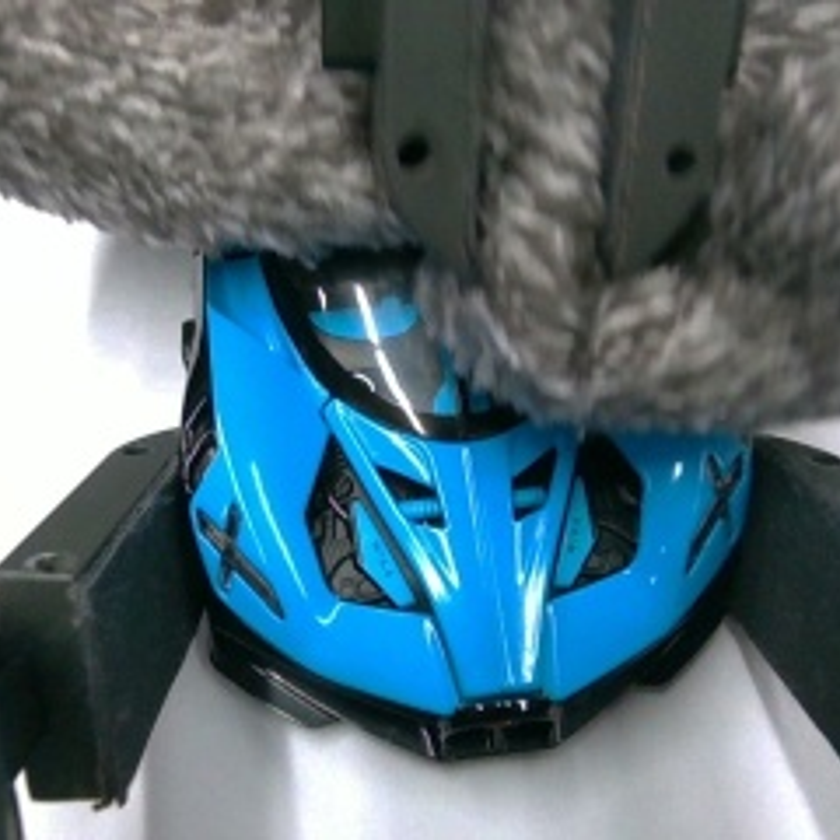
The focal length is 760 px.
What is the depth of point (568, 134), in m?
0.069
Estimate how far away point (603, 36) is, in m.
0.067
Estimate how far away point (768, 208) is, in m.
0.071
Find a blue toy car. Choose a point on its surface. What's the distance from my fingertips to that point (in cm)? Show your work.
Where the fingertips would meet: pixel (451, 464), depth ~ 11.2 cm
Blue toy car: pixel (467, 554), depth ~ 7.6 cm
Forward = object depth - fingertip depth = 7.6 - 11.2 = -3.6 cm
Right of the fingertips ~ -0.1 cm
Down from the fingertips ~ 0.7 cm
Distance = sqrt(forward**2 + right**2 + down**2) = sqrt((-3.6)**2 + (-0.1)**2 + 0.7**2) = 3.7 cm
